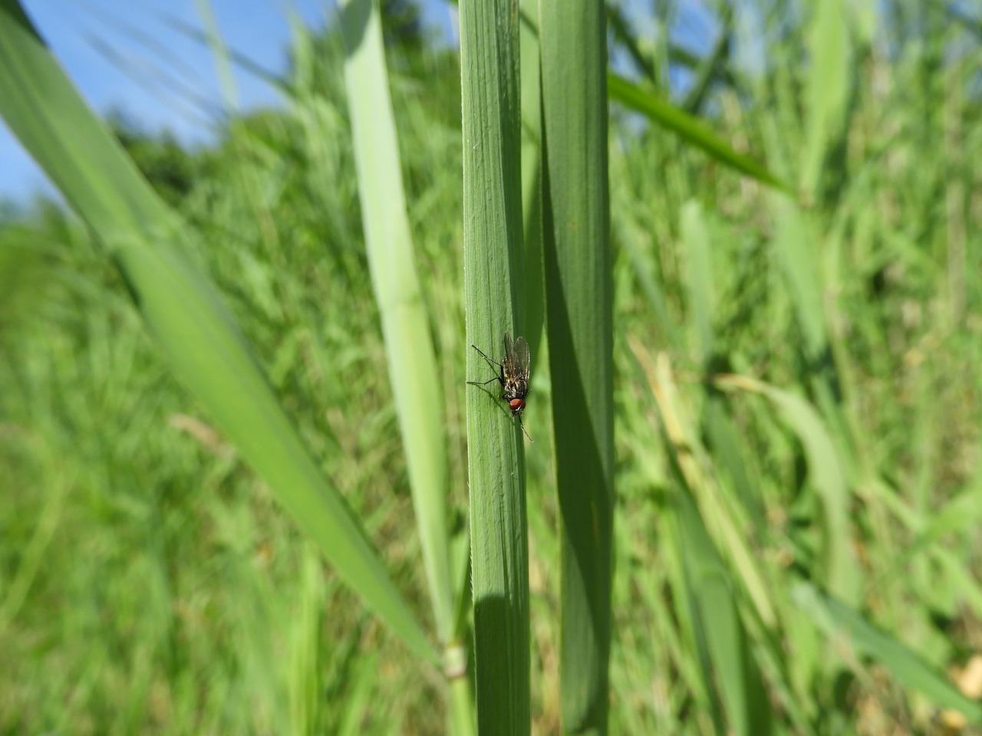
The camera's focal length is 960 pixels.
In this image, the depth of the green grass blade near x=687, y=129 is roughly 207mm.
